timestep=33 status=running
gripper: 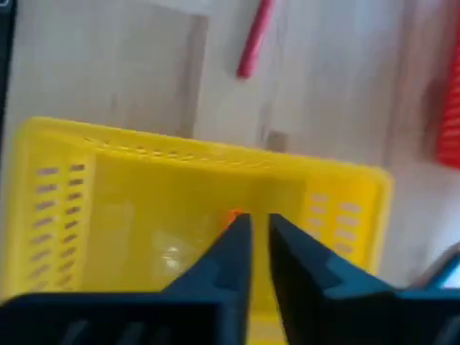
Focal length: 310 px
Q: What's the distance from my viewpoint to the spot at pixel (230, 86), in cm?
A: around 17.7 centimetres
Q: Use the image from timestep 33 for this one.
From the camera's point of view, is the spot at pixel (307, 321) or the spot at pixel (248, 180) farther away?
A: the spot at pixel (248, 180)
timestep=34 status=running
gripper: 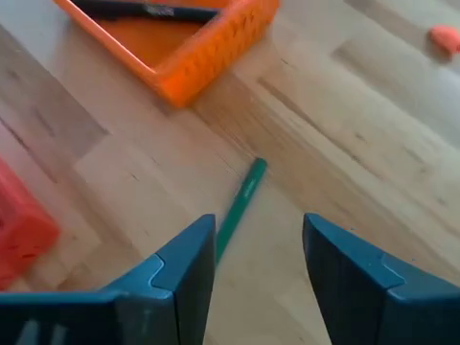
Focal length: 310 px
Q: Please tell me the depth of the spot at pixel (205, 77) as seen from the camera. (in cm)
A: around 18.7 centimetres
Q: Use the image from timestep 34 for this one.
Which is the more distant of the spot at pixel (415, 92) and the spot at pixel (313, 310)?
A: the spot at pixel (415, 92)
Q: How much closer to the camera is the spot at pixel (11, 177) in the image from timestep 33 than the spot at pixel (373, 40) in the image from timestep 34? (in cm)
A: 4.5 centimetres
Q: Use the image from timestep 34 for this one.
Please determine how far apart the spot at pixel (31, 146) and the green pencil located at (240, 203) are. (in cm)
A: around 13.5 centimetres
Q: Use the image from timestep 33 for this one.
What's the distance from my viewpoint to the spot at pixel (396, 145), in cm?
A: around 20.1 centimetres
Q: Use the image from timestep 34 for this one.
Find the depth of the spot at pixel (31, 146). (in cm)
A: around 19.4 centimetres
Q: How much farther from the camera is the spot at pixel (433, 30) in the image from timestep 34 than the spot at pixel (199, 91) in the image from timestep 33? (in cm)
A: 2.8 centimetres
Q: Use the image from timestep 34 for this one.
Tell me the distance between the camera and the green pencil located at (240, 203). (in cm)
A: around 17.2 centimetres
